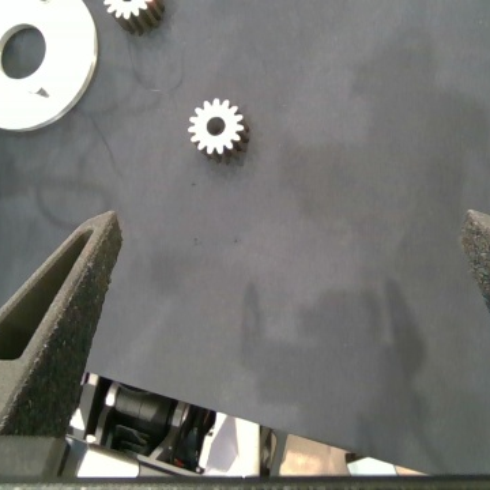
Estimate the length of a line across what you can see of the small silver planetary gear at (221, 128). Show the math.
True size ≈ 4.0 cm
Edges: (196, 145), (242, 115)
Apparent size = √((242 - 196)² + (145 - 115)²) = 55 px
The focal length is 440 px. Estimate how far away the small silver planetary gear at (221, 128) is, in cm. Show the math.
Distance from the camera = focal length · true size / apparent size = 440 · 4.0 / 55 = 32.0 cm
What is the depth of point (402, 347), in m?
0.314
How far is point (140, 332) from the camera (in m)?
0.351
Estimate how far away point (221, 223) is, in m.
0.346
